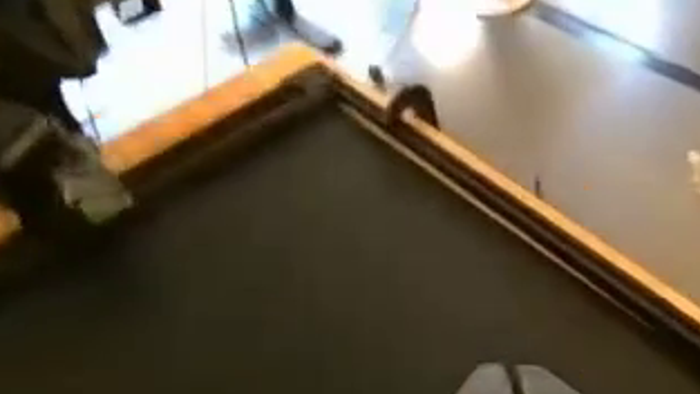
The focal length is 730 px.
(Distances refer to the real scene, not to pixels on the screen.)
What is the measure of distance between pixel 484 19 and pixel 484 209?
85.40 inches

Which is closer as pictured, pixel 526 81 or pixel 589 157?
pixel 589 157

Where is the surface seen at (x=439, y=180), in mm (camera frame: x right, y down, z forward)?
(101, -18, 803)

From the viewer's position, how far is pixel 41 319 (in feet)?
2.600

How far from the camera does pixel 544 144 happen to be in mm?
2155

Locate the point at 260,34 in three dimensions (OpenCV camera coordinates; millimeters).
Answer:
(-341, -641, 3064)

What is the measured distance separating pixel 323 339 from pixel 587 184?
58.47 inches

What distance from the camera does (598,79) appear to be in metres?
2.333

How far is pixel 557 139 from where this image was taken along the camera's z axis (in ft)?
7.053

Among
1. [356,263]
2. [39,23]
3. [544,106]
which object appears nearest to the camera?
[39,23]

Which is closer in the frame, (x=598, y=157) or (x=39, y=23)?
(x=39, y=23)

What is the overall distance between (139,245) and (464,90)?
1.784 meters

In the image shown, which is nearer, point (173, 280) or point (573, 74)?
point (173, 280)

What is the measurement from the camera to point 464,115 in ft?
7.732

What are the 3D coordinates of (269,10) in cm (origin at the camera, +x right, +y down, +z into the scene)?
(-31.7, -76.9, 319.2)

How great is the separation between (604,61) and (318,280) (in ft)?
6.451

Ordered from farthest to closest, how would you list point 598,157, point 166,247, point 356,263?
point 598,157, point 166,247, point 356,263

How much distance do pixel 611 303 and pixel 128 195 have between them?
56.4 centimetres

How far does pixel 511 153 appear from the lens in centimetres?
215.6

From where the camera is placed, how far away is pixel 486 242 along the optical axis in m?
0.714

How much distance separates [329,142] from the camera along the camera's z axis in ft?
2.972

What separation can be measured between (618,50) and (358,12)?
1.085 metres

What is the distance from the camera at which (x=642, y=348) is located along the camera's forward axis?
57.4cm
